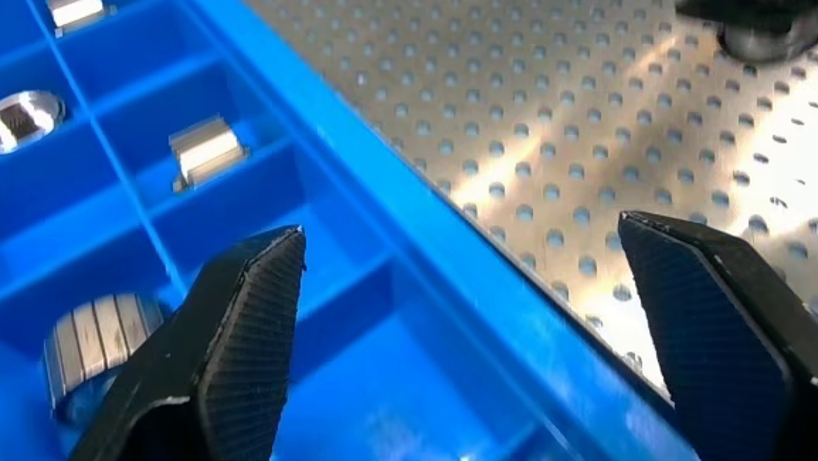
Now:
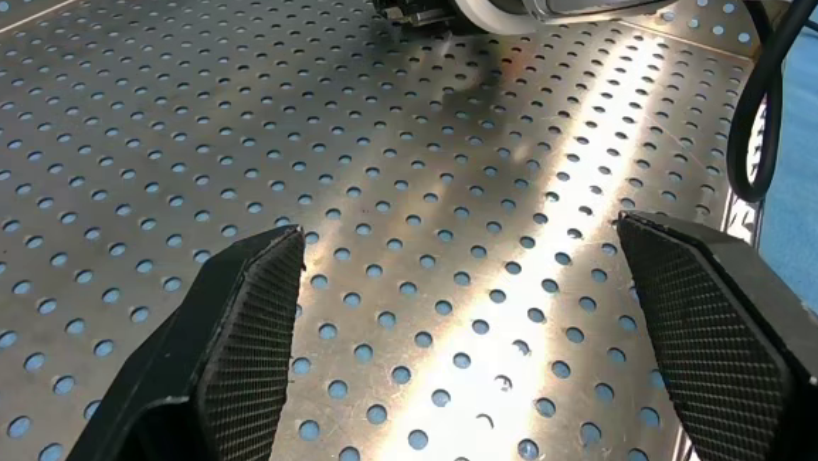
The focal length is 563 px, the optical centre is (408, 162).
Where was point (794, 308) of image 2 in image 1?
on the gripper
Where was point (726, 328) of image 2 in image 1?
on the gripper
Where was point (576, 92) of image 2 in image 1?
out of view
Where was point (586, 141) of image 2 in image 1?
out of view
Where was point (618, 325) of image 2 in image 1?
out of view
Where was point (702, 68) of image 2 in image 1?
out of view
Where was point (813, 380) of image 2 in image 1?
on the gripper
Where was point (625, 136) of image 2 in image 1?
out of view
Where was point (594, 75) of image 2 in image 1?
out of view
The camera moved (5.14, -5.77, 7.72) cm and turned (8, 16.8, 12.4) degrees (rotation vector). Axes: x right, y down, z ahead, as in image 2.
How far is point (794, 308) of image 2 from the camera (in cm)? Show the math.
In image 1: it moves with the camera, so can't triangulate
Depth by eye ≈ 6.7 cm
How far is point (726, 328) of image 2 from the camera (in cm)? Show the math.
In image 1: it moves with the camera, so can't triangulate
Depth by eye ≈ 7.1 cm
